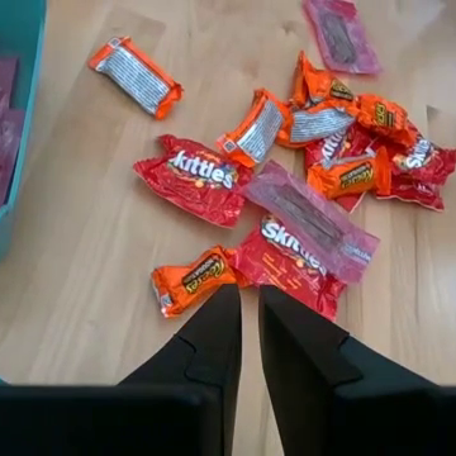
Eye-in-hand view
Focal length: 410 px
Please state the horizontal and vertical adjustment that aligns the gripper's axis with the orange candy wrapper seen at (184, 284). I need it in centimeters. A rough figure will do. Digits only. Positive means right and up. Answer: -3, -6
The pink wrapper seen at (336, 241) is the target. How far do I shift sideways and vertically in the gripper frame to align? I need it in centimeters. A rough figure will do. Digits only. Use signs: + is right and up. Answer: 8, -6
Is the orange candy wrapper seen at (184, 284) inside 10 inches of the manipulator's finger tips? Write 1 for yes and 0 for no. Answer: 1
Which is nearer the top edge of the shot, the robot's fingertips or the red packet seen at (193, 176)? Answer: the red packet seen at (193, 176)
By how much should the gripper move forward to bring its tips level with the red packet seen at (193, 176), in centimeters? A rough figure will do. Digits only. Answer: 20
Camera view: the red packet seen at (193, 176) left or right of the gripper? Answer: left
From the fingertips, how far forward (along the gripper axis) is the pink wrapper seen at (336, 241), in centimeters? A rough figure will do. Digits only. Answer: 20
